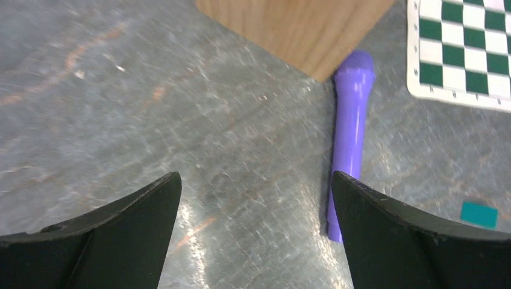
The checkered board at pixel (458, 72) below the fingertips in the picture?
no

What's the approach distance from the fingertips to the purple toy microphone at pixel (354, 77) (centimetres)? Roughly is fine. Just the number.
18

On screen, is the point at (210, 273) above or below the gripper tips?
below

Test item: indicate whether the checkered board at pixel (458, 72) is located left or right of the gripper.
right

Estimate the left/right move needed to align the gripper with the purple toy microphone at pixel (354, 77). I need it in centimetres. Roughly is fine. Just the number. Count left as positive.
-12

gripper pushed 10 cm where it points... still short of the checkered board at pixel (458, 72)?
yes

